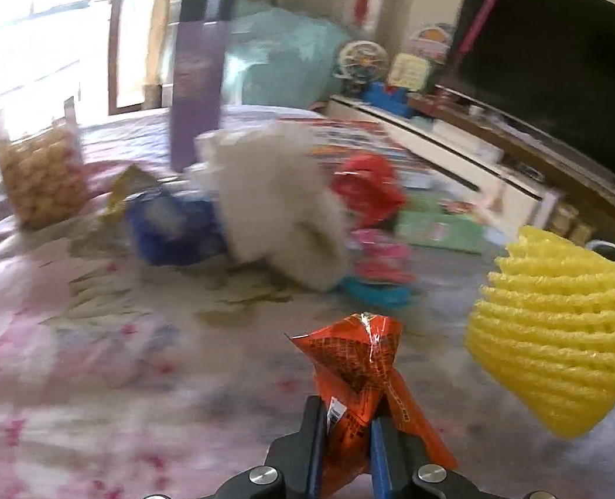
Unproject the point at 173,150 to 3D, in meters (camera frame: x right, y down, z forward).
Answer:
(-0.142, -0.109, 0.358)

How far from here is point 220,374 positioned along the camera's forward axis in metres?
0.176

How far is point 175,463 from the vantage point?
136 millimetres

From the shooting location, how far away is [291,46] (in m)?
1.641

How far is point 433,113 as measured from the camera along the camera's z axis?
138.0 cm

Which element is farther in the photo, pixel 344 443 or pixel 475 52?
pixel 475 52

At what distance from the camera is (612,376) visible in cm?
8.9

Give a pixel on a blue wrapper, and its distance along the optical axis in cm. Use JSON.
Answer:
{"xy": [171, 229], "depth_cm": 20.2}

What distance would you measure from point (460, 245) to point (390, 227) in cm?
6.6

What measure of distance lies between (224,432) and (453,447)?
0.380 ft

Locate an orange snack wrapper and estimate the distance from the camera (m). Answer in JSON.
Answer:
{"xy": [358, 370], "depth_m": 0.105}

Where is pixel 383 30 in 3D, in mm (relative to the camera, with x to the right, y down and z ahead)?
(376, -1246, 1728)

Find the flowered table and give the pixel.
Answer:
(19, 381)

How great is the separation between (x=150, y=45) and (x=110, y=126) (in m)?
1.847

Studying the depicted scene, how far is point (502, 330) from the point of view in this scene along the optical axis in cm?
12.0

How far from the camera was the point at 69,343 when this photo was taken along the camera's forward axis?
0.575 ft

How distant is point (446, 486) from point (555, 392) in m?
0.075

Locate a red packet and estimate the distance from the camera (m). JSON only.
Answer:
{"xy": [370, 194], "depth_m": 0.298}

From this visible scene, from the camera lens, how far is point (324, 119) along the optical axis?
495mm

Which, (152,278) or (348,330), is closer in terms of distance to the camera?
(348,330)

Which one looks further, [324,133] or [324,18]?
[324,18]
